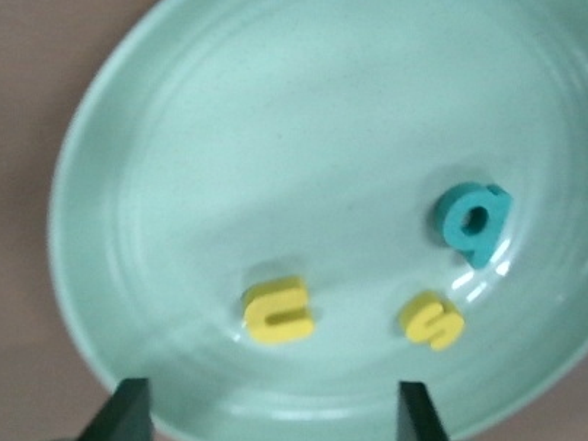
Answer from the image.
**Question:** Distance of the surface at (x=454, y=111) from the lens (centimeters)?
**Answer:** 18.3

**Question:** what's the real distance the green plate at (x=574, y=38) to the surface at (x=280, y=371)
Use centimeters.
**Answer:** 15.7

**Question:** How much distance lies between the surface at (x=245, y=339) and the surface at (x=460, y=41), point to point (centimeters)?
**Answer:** 13.0

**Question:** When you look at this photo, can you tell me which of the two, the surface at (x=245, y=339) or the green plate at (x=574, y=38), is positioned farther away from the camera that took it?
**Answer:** surface at (x=245, y=339)

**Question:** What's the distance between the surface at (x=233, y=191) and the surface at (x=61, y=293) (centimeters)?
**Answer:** 6.0

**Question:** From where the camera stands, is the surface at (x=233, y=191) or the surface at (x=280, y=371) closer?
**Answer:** surface at (x=233, y=191)

